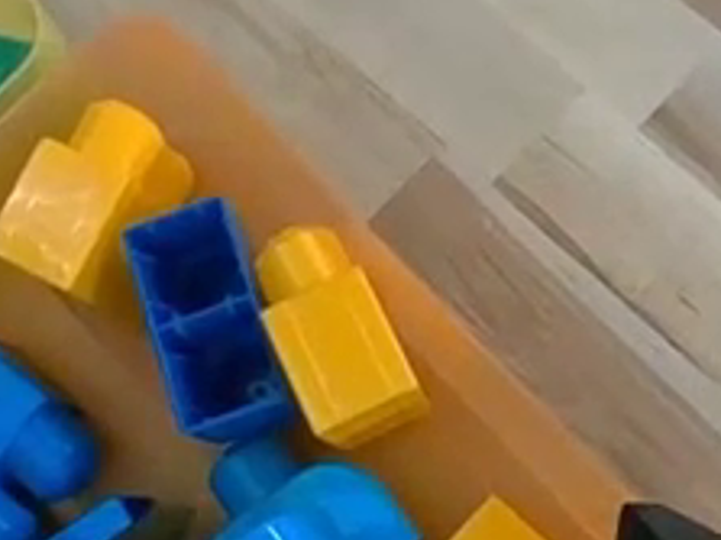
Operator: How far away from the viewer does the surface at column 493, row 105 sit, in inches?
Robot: 14.5in
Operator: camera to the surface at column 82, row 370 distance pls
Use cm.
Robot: 35.8cm
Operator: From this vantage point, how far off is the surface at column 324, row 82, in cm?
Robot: 37.7cm
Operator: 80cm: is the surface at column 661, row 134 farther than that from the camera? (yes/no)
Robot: No
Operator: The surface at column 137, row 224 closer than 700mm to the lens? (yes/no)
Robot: Yes
